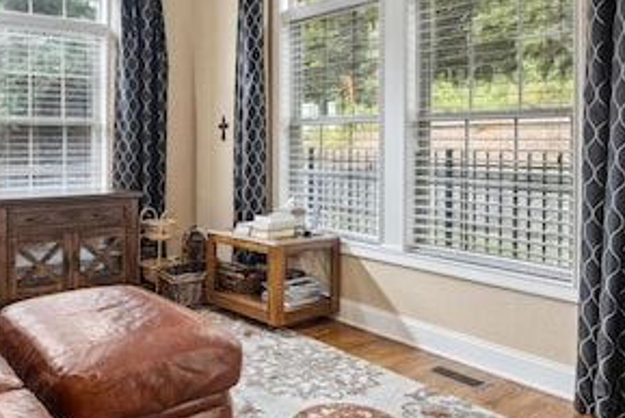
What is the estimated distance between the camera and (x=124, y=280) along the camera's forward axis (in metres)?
4.24

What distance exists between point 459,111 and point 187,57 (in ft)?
8.04

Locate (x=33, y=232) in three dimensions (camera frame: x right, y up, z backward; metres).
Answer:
(-1.78, -0.15, -3.77)

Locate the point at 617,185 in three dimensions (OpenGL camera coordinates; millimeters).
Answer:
(1142, 107, -2622)

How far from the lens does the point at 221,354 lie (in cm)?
214

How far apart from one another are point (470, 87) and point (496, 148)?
0.34 meters

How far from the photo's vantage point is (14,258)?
12.2ft

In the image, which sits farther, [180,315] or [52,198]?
[52,198]

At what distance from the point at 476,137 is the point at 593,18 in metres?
0.86

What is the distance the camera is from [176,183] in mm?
4953

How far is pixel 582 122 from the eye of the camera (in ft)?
9.29

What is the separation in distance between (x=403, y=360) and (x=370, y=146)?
1.25 meters

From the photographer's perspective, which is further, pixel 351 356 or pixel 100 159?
pixel 100 159

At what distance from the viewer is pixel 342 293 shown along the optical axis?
4039mm

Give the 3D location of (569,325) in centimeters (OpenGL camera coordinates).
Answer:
(111, -50, -306)

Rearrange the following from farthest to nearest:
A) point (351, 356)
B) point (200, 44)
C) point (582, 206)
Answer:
point (200, 44)
point (351, 356)
point (582, 206)

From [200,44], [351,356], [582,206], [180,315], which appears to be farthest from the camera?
[200,44]

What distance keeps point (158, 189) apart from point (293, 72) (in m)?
1.39

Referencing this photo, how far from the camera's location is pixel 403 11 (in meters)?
3.53

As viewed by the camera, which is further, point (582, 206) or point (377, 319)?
point (377, 319)

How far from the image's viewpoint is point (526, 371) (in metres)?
3.20

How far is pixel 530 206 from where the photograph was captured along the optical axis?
3.21 m

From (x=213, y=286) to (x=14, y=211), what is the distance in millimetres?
1397
